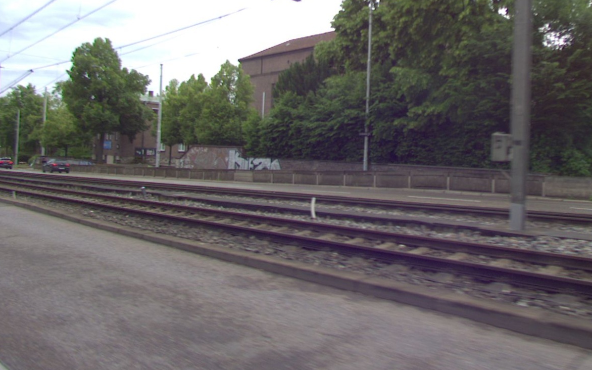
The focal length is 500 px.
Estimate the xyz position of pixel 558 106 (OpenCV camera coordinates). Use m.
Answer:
(10.48, -3.02, 18.89)

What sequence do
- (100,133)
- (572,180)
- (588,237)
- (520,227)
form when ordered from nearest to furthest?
(588,237) → (520,227) → (572,180) → (100,133)

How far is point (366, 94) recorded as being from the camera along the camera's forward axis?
28.1 meters

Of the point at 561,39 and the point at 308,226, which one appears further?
the point at 561,39

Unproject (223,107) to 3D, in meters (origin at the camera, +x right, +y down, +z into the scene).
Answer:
(-7.36, -7.82, 52.96)

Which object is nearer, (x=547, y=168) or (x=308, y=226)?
(x=308, y=226)

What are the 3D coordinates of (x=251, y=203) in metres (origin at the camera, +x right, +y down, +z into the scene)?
(-1.33, 0.55, 15.89)

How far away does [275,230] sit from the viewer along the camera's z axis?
408 inches

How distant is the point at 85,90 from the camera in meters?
65.2

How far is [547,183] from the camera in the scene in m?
18.9

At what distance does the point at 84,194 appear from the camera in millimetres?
22413

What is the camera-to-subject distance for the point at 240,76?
181ft

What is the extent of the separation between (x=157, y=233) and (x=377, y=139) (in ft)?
60.4

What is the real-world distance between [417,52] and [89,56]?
178 ft

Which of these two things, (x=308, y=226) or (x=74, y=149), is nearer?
(x=308, y=226)

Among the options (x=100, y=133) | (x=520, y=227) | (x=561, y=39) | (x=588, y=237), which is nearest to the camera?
(x=588, y=237)

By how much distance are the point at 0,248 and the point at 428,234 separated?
7487mm

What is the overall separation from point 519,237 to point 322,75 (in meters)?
27.3

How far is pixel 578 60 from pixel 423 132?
27.4 feet

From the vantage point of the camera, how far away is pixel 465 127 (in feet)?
89.7

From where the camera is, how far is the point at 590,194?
17779 mm

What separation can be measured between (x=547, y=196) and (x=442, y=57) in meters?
9.03

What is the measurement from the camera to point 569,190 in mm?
18329
